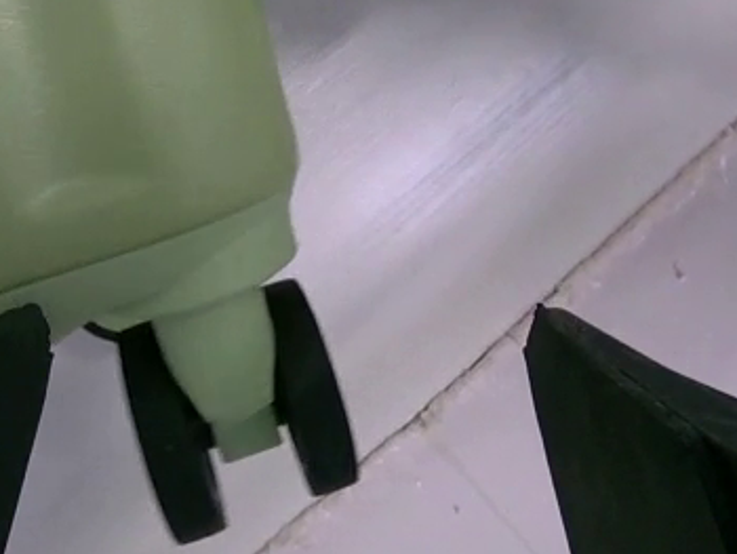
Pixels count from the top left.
**The distance from the gripper fingertips to the black caster wheel seen at (308, 405) is what?
[1] 3.2 cm
[2] 5.2 cm**
1

